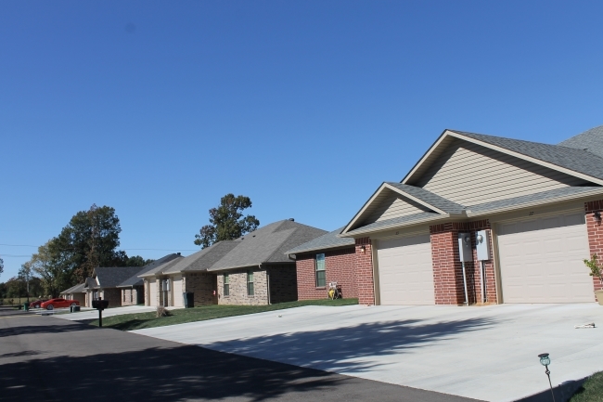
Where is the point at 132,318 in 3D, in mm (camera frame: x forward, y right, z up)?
(29488, -8999, -6265)

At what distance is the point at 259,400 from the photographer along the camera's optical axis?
758 cm

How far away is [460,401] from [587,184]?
378 inches

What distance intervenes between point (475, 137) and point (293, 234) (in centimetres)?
1959

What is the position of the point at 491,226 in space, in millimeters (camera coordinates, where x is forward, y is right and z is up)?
(16424, 5587, -739)

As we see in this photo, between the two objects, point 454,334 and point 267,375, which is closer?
point 267,375

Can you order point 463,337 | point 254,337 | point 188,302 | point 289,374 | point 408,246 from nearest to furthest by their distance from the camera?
point 289,374
point 463,337
point 254,337
point 408,246
point 188,302

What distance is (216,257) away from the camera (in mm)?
41459

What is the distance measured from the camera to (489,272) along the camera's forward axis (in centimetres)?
1649

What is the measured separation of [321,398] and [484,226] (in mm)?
10743

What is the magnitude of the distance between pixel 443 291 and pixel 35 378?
11.5m

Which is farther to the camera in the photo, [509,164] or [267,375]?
[509,164]

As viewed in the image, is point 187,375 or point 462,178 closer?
point 187,375

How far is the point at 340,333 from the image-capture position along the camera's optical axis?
14033 millimetres

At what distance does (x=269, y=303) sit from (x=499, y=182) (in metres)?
18.1

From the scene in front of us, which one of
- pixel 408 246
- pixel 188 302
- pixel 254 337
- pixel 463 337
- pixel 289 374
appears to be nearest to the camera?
pixel 289 374

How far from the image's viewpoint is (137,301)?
57.2 metres

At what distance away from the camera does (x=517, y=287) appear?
1584 cm

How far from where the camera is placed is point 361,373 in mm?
8906

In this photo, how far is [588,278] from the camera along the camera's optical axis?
14.1m

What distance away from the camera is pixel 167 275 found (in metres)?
44.4

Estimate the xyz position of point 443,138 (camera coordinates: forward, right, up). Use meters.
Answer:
(18.21, 4.65, 2.03)

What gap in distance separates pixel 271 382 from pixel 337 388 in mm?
1289
